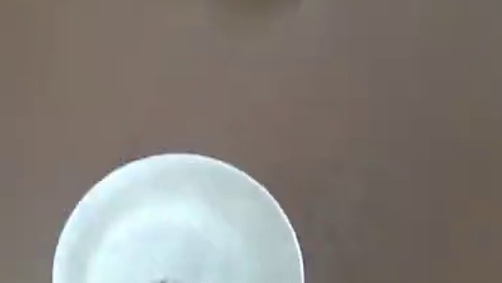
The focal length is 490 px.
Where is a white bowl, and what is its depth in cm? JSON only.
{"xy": [177, 237], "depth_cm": 25.4}
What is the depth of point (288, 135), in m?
0.308
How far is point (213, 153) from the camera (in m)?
0.299
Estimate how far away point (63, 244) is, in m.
0.228
